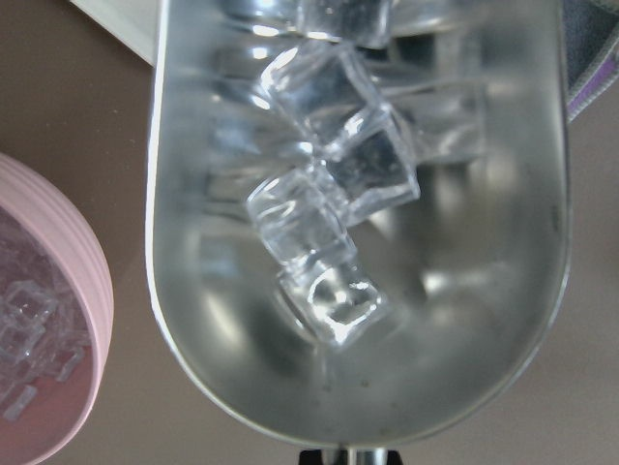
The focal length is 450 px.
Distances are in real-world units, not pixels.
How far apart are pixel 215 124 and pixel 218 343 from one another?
0.104m

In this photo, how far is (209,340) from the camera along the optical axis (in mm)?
191

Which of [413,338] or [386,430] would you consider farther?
[413,338]

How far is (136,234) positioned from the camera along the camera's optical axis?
0.977ft

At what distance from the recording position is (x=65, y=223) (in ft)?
0.733

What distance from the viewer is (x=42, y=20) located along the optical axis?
0.815 ft

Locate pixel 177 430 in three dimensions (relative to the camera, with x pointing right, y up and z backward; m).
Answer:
(-0.109, -0.163, -0.365)

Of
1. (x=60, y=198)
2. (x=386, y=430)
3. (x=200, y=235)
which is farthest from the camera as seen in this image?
(x=60, y=198)

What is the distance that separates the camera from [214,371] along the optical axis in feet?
0.581

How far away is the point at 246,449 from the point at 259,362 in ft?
0.765

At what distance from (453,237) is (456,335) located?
0.166ft

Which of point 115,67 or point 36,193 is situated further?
point 115,67

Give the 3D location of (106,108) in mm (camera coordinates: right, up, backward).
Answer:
(-122, 73, -268)

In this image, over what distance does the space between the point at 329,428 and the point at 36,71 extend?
10.02 inches

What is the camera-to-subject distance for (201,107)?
8.50 inches

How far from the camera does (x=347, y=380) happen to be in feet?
0.573

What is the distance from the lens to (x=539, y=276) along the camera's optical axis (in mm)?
217

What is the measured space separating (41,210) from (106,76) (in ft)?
0.312

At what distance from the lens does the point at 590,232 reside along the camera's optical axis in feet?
1.006

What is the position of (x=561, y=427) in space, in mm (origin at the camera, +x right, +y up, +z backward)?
(211, -165, -375)

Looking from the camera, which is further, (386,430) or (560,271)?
(560,271)

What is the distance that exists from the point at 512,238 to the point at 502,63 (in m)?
0.086

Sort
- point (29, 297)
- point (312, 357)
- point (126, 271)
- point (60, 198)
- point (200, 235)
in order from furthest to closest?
1. point (126, 271)
2. point (29, 297)
3. point (60, 198)
4. point (200, 235)
5. point (312, 357)
